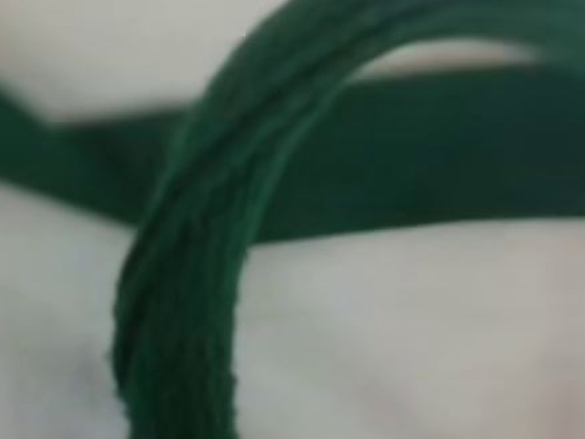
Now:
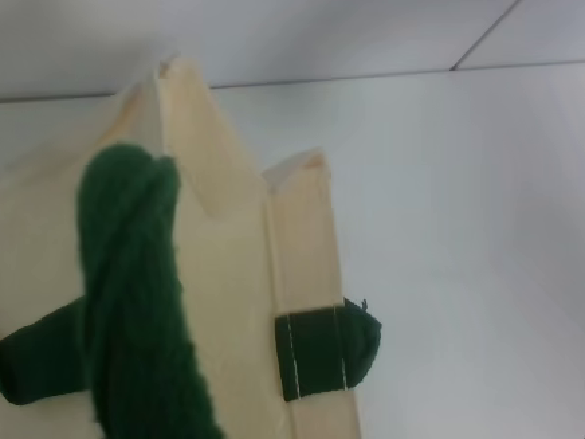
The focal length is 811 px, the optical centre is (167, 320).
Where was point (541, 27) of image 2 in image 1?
out of view
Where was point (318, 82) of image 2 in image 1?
out of view
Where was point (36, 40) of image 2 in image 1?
out of view
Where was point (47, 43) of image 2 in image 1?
out of view
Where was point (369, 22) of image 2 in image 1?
out of view
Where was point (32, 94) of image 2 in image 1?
out of view
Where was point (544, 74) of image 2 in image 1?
out of view
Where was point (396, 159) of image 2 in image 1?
out of view
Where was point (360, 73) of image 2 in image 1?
out of view
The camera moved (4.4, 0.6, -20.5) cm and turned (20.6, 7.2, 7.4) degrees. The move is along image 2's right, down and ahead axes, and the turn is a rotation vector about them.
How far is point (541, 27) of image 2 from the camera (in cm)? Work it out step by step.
Same point in image 1: out of view, so can't triangulate
Estimated depth ≈ 53.1 cm
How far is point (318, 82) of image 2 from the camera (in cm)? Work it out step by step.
Same point in image 1: out of view, so can't triangulate
Estimated depth ≈ 55.2 cm
